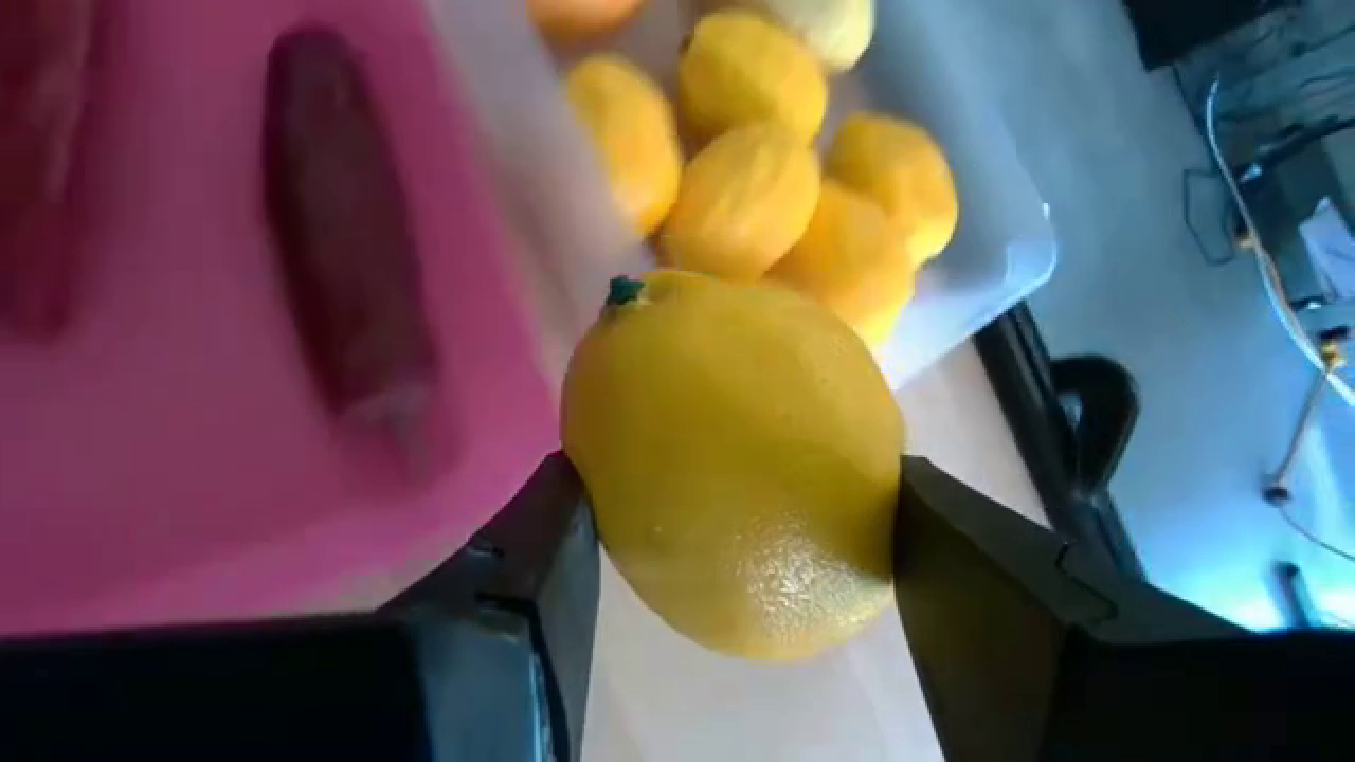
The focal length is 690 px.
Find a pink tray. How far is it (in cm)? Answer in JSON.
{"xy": [200, 506], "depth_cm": 19.0}
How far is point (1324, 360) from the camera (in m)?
2.403
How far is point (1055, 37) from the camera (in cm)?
201.1
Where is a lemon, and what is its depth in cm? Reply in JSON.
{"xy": [731, 422], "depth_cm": 8.8}
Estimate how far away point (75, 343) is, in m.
0.183
